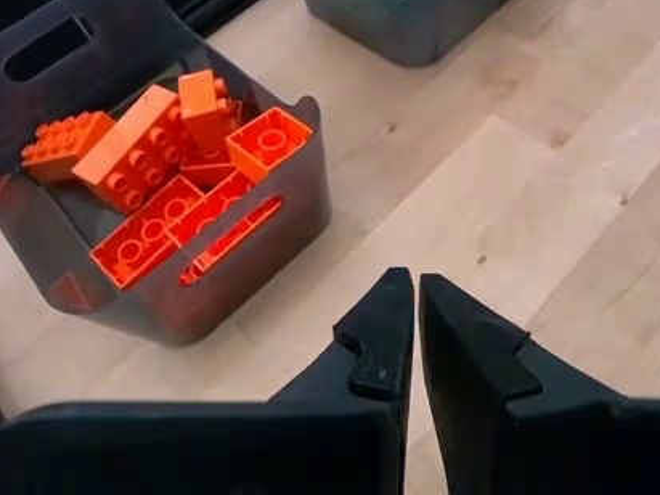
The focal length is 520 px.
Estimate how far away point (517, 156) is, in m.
0.302
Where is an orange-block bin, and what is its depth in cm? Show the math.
Position in the image: (130, 163)
Edges: (98, 197), (177, 114)
Apparent size = √((177 - 98)² + (197 - 114)²) = 115 px
Actual size ≈ 5.9 cm
Depth = focal length · actual size / apparent size = 520 · 5.9 / 115 = 26.7 cm
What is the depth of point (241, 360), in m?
0.265
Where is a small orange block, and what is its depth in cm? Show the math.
Position in the image: (273, 134)
Edges: (237, 164), (294, 117)
Apparent size = √((294 - 237)² + (164 - 117)²) = 74 px
Actual size ≈ 3.5 cm
Depth = focal length · actual size / apparent size = 520 · 3.5 / 74 = 24.6 cm
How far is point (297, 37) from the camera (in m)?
0.377
